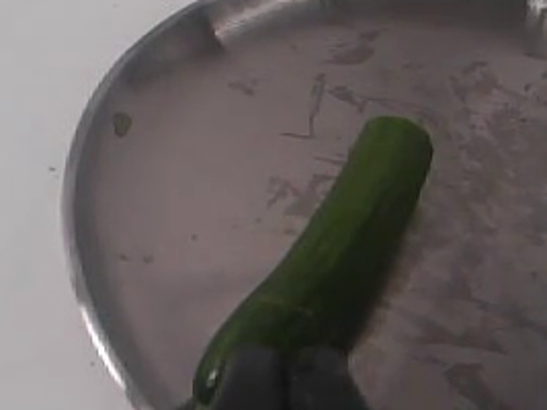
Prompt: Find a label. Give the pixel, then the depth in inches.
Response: label not visible

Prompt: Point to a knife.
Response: knife not visible

Prompt: i need the depth for the surface at <388, 89>
Report lengths in inches.
Response: 14.2

